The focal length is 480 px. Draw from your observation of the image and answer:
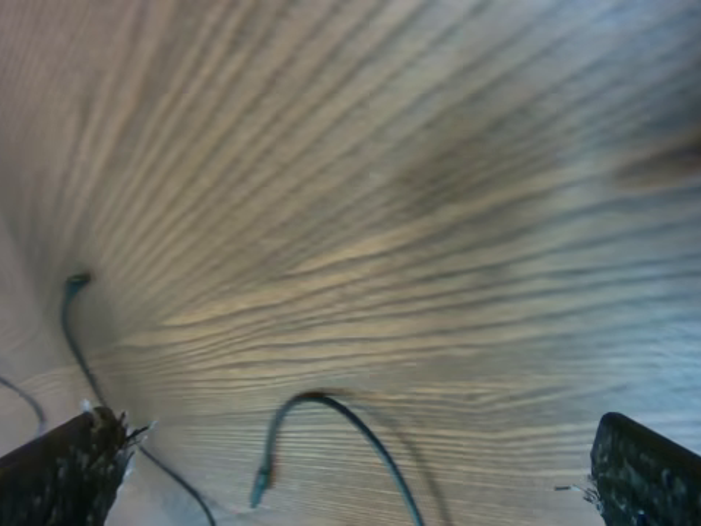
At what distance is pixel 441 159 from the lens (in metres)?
0.144

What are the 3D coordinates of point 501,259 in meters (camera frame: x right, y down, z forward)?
(0.048, -0.001, 0.149)

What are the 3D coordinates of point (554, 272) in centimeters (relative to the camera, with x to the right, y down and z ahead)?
(6.2, 0.3, 14.1)

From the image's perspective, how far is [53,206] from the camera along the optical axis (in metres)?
0.312

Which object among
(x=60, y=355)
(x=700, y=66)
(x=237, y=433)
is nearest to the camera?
(x=700, y=66)

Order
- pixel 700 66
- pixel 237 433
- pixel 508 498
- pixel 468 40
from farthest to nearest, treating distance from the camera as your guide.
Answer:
1. pixel 237 433
2. pixel 508 498
3. pixel 468 40
4. pixel 700 66

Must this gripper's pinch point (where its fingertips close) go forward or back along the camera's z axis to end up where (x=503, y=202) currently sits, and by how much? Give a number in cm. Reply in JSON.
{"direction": "forward", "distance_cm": 4.5}

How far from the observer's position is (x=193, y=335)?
0.289 m

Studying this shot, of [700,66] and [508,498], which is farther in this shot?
[508,498]

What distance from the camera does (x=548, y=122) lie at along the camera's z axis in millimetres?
122

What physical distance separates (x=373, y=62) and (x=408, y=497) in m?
0.206

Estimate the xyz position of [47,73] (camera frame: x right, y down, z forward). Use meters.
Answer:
(-0.153, -0.096, 0.243)

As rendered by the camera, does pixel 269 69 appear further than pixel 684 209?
Yes

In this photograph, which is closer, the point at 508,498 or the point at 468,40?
the point at 468,40

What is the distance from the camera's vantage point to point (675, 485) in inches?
2.71

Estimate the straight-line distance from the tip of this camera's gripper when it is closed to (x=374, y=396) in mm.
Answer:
127

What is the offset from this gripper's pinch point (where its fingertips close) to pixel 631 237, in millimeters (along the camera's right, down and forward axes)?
(72, -41, 29)

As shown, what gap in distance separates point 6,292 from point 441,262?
47.2 cm

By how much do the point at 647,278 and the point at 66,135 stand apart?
0.281m

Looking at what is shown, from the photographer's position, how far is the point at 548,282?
14.4cm

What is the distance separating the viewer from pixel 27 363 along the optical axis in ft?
1.802

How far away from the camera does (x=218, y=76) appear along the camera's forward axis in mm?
180

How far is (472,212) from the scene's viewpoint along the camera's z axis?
147 millimetres

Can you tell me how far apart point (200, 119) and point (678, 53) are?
0.164 meters

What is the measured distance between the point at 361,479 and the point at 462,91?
0.214 m

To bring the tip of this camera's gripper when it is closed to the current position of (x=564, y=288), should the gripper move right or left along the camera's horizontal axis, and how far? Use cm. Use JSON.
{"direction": "right", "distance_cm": 6.2}

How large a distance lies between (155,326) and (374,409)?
16.7 cm
